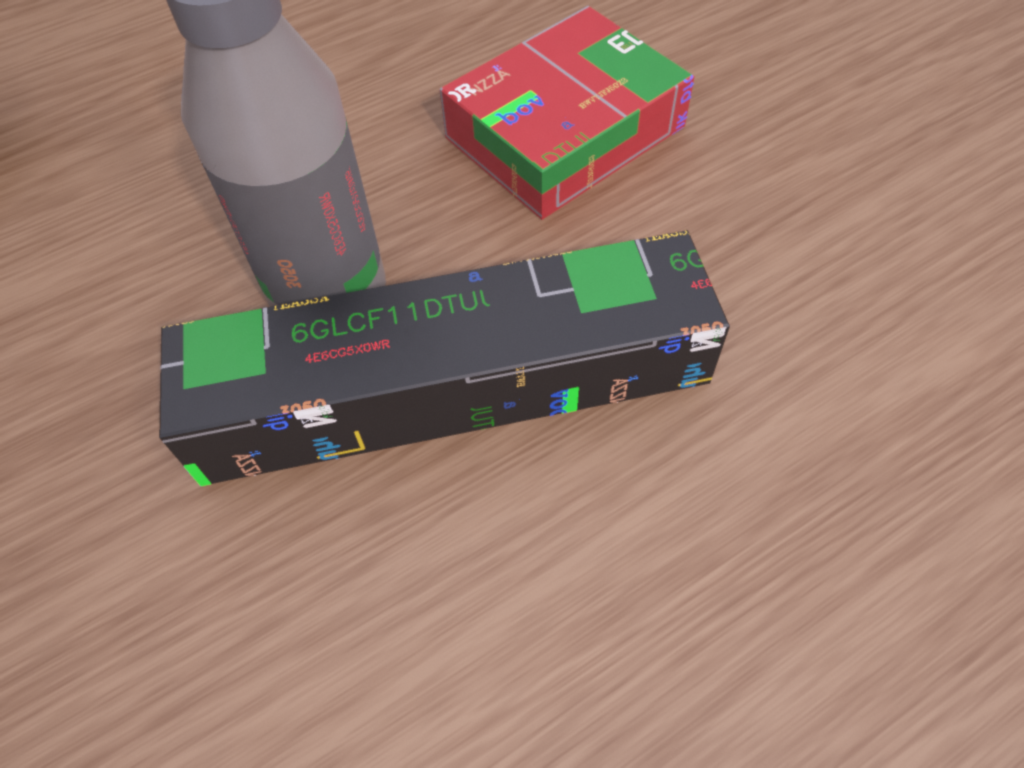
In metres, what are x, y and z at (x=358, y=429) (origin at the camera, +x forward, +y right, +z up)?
(0.283, -0.053, -0.016)

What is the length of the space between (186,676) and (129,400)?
11.2 cm

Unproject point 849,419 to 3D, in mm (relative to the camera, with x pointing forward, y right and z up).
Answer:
(300, 125, -13)

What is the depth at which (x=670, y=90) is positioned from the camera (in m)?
0.354

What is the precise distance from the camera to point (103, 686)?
0.258 meters

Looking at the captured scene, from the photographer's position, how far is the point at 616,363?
28.2cm

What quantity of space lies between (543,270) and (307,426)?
0.099m

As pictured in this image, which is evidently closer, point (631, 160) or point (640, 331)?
point (640, 331)

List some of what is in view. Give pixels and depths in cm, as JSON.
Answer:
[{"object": "bottle", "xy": [276, 149], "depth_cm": 24.7}]

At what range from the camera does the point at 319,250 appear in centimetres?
28.7

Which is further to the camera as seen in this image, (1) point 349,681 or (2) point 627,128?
(2) point 627,128

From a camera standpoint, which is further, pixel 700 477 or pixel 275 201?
pixel 700 477

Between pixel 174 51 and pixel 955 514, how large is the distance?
0.422 metres

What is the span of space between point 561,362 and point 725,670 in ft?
0.365

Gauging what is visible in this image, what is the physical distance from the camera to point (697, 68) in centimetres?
40.6

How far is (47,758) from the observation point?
24.7cm

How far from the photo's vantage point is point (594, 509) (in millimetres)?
285

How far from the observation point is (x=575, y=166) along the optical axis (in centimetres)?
34.4
